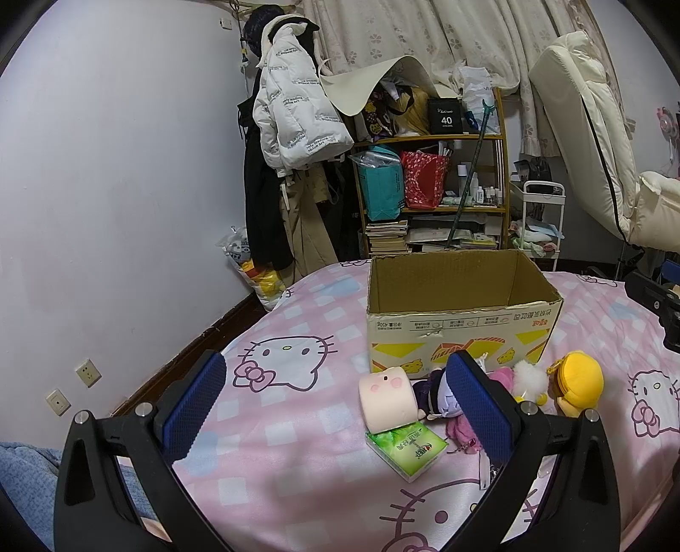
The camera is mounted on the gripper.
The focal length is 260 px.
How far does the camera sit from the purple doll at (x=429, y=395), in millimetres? 245
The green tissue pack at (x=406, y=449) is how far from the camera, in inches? 8.2
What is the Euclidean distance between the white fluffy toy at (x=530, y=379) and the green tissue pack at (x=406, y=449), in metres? 0.164
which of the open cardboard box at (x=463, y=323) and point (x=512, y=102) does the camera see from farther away point (x=512, y=102)
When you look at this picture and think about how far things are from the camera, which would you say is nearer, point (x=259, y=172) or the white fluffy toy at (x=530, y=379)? white fluffy toy at (x=530, y=379)
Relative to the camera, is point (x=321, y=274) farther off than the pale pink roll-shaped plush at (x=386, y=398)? Yes
